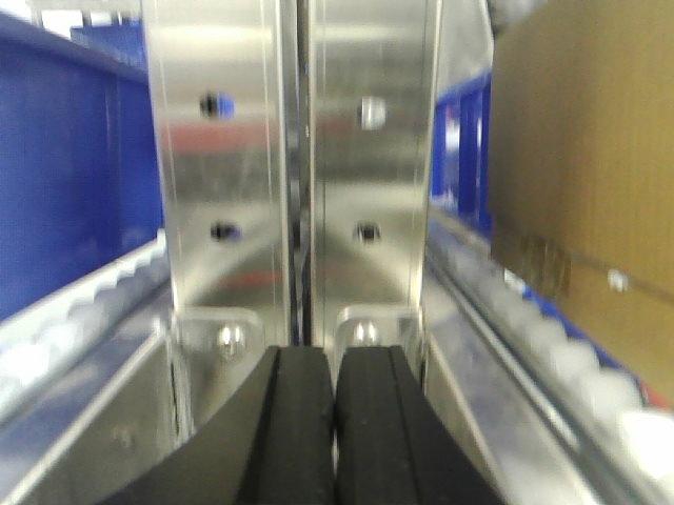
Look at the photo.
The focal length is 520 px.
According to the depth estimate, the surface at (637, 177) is 24.1 cm from the camera.
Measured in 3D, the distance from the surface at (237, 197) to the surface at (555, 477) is 14.2 cm.
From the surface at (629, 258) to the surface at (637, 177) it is 4.1 cm.
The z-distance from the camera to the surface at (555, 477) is 14.4 cm.
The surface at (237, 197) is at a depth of 20.7 cm.
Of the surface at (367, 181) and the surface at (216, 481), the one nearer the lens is the surface at (216, 481).
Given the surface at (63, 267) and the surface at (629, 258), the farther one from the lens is the surface at (63, 267).
